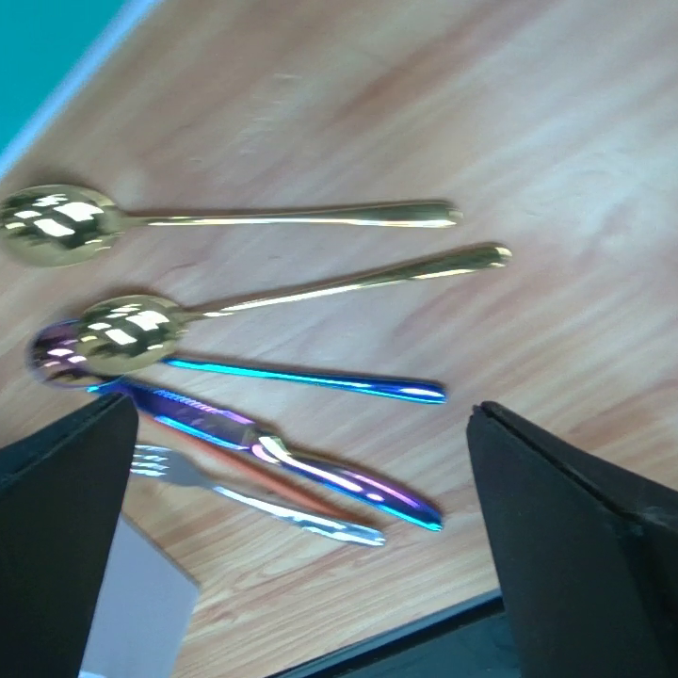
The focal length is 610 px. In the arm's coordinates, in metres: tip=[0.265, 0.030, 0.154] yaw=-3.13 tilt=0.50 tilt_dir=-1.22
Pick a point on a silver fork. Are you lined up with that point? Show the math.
Silver fork: at (161, 462)
Going straight down, the gripper lands at: (358, 250)
Offset right in the picture ≈ -0.111 m
Offset up in the picture ≈ -0.130 m
Picture right, in the arm's axes = (cos(yaw), sin(yaw)) = (cos(-3.13), sin(-3.13)) = (-1.000, -0.012)
Picture up, in the arm's axes = (-sin(yaw), cos(yaw)) = (0.012, -1.000)
Move = offset right * picture right + offset up * picture up = -0.111 * (-1.000, -0.012) + (-0.130) * (0.012, -1.000) = (0.109, 0.131) m
New position = tip + move = (0.265, 0.030) + (0.109, 0.131) = (0.374, 0.161) m
Distance to move = sqrt(0.109^2 + 0.131^2) = 0.170 m
Lined up (within 0.02 m)? 0.170 >= 0.02, so no
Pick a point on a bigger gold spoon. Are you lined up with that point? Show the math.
Bigger gold spoon: at (60, 222)
Going straight down, the gripper lands at: (358, 250)
Offset right in the picture ≈ -0.145 m
Offset up in the picture ≈ 0.010 m
Picture right, in the arm's axes = (cos(yaw), sin(yaw)) = (cos(-3.13), sin(-3.13)) = (-1.000, -0.012)
Picture up, in the arm's axes = (-sin(yaw), cos(yaw)) = (0.012, -1.000)
Move = offset right * picture right + offset up * picture up = -0.145 * (-1.000, -0.012) + 0.010 * (0.012, -1.000) = (0.145, -0.008) m
New position = tip + move = (0.265, 0.030) + (0.145, -0.008) = (0.410, 0.022) m
Distance to move = sqrt(0.145^2 + (-0.008)^2) = 0.145 m
Lined up (within 0.02 m)? 0.145 >= 0.02, so no
